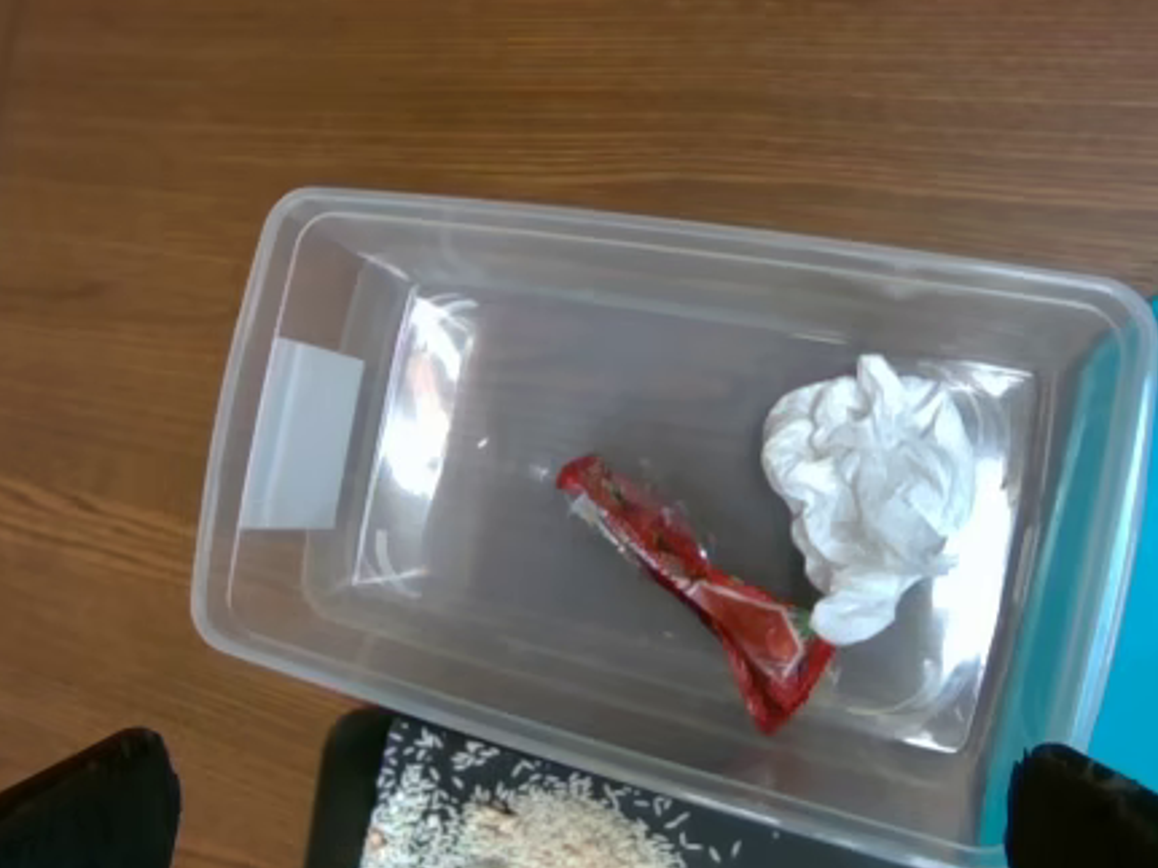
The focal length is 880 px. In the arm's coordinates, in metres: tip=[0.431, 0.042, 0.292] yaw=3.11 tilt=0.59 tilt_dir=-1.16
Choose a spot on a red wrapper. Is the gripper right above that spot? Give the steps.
Red wrapper: at (775, 654)
Going straight down, the gripper lands at: (775, 601)
Error right in the picture ≈ 0.000 m
Error up in the picture ≈ -0.021 m
Picture right, in the arm's axes = (cos(yaw), sin(yaw)) = (cos(3.11), sin(3.11)) = (-1.000, 0.032)
Picture up, in the arm's axes = (-sin(yaw), cos(yaw)) = (-0.032, -1.000)
Move = error right * picture right + error up * picture up = 0.000 * (-1.000, 0.032) + (-0.021) * (-0.032, -1.000) = (0.001, 0.021) m
New position = tip + move = (0.431, 0.042) + (0.001, 0.021) = (0.432, 0.063) m
Distance to move = sqrt(0.001^2 + 0.021^2) = 0.021 m
Lined up (within 0.02 m)? 0.021 >= 0.02, so no
